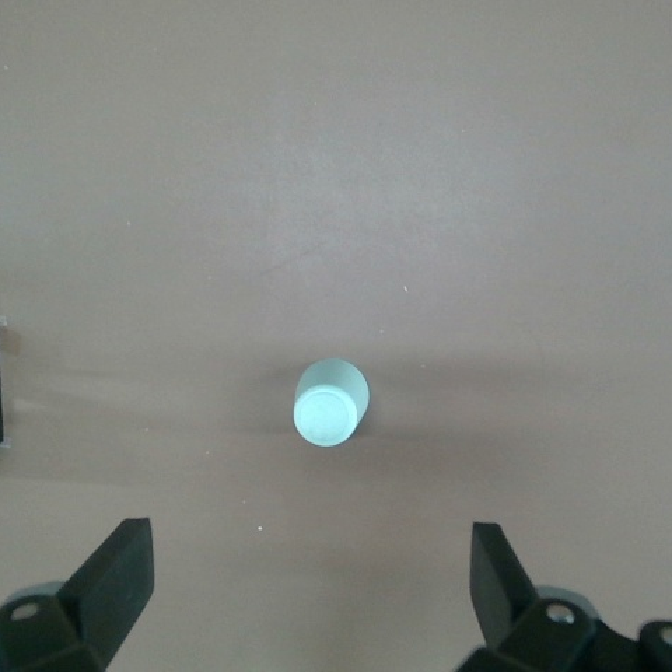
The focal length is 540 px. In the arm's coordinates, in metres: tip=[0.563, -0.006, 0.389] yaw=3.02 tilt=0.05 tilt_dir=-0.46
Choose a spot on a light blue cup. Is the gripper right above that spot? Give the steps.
Light blue cup: pixel (332, 388)
Where the gripper would land: (359, 358)
Error right in the picture ≈ -0.020 m
Error up in the picture ≈ -0.015 m
Picture right, in the arm's axes = (cos(yaw), sin(yaw)) = (cos(3.02), sin(3.02)) = (-0.993, 0.121)
Picture up, in the arm's axes = (-sin(yaw), cos(yaw)) = (-0.121, -0.993)
Move = error right × picture right + error up × picture up = -0.020 × (-0.993, 0.121) + (-0.015) × (-0.121, -0.993) = (0.022, 0.012) m
New position = tip + move = (0.563, -0.006) + (0.022, 0.012) = (0.585, 0.006) m
Length of the move = √(0.022² + 0.012²) = 0.025 m
Lined up (within 0.02 m)? 0.025 ≥ 0.02, so no
